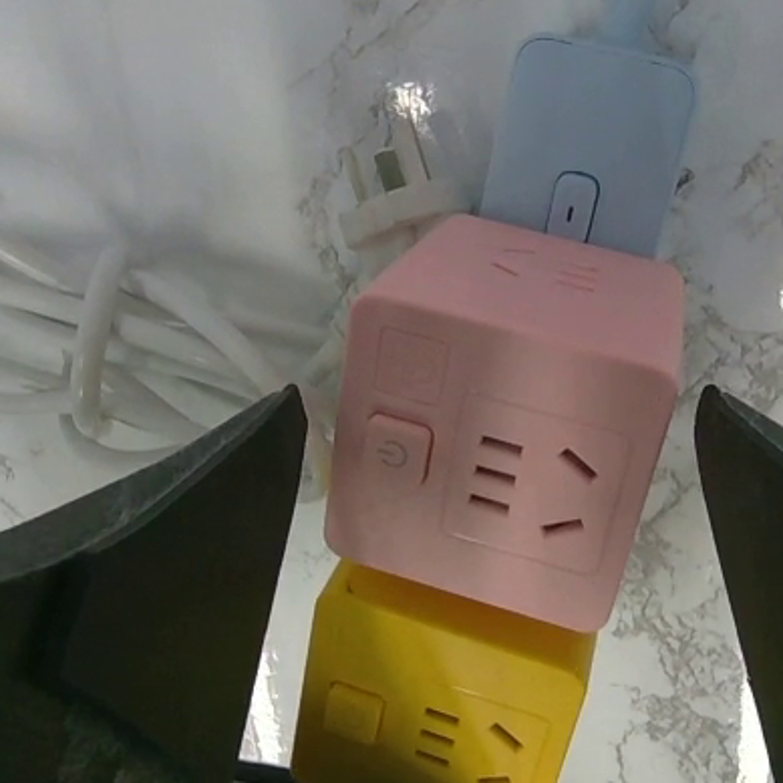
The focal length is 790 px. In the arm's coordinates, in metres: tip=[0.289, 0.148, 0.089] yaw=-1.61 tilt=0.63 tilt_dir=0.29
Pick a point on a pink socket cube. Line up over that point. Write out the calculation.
Pink socket cube: at (514, 355)
Spot straight below the gripper: (497, 411)
Gap right in the picture ≈ 0.004 m
Gap up in the picture ≈ 0.015 m
Picture right, in the arm's axes = (cos(yaw), sin(yaw)) = (cos(-1.61), sin(-1.61)) = (-0.039, -0.999)
Picture up, in the arm's axes = (-sin(yaw), cos(yaw)) = (0.999, -0.039)
Move = gap right × picture right + gap up × picture up = 0.004 × (-0.039, -0.999) + 0.015 × (0.999, -0.039) = (0.015, -0.005) m
Goal = tip + move = (0.289, 0.148) + (0.015, -0.005) = (0.304, 0.143) m
Length of the move = √(0.015² + (-0.005)²) = 0.016 m
Lined up before the move (within 0.02 m)? 0.016 < 0.02, so yes
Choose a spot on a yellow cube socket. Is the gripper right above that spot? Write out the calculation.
Yellow cube socket: at (433, 683)
Spot straight below the gripper: (497, 411)
Gap right in the picture ≈ -0.013 m
Gap up in the picture ≈ -0.060 m
Picture right, in the arm's axes = (cos(yaw), sin(yaw)) = (cos(-1.61), sin(-1.61)) = (-0.039, -0.999)
Picture up, in the arm's axes = (-sin(yaw), cos(yaw)) = (0.999, -0.039)
Move = gap right × picture right + gap up × picture up = -0.013 × (-0.039, -0.999) + (-0.060) × (0.999, -0.039) = (-0.059, 0.015) m
Goal = tip + move = (0.289, 0.148) + (-0.059, 0.015) = (0.230, 0.163) m
Length of the move = √((-0.059)² + 0.015²) = 0.061 m
Lined up (within 0.02 m)? 0.061 ≥ 0.02, so no
